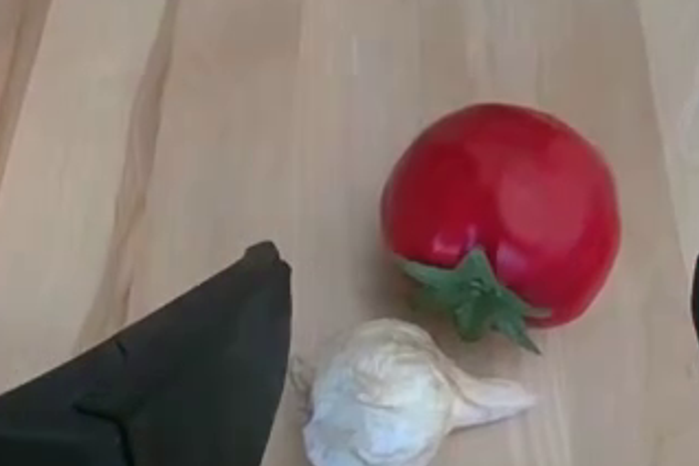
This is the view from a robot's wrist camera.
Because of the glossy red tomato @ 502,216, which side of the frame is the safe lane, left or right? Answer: left
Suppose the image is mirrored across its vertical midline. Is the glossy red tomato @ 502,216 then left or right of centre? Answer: left
